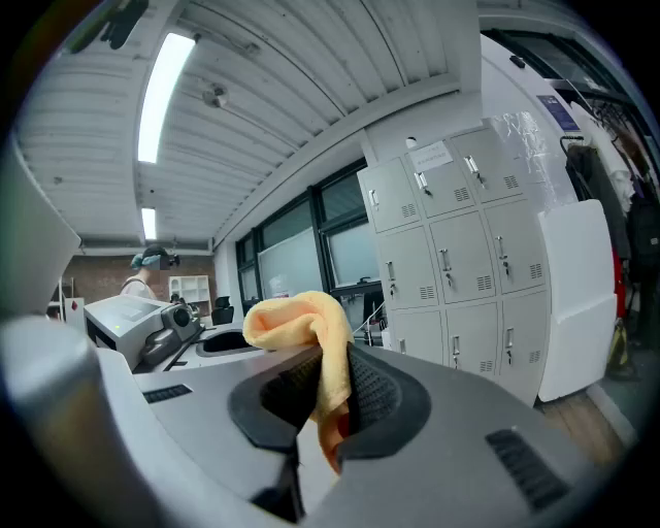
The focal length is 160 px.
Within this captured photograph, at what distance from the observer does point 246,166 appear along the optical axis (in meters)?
1.780

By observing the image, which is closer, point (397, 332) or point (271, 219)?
point (397, 332)

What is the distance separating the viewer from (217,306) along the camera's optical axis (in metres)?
2.290

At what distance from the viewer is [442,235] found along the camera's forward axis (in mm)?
696

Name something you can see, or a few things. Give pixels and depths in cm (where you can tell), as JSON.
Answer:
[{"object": "cloth", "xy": [303, 321]}, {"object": "lockers", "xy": [464, 249], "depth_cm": 63.7}]

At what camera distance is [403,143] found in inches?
45.82

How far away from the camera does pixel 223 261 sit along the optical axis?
3.585 metres

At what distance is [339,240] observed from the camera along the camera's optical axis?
6.540 ft

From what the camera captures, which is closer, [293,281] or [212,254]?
[293,281]

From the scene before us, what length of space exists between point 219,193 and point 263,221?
1.002 m

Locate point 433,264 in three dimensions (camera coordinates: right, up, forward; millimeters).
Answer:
(524, -1, 728)

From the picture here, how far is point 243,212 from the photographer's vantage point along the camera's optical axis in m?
2.640

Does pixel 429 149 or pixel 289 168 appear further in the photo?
pixel 289 168

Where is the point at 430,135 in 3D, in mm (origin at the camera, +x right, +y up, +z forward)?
(874, 1149, 1018)

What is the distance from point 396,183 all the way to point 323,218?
143.9 centimetres

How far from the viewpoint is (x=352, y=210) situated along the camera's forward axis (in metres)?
1.718

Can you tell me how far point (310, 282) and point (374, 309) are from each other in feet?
3.229

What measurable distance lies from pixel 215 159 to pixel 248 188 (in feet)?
2.625
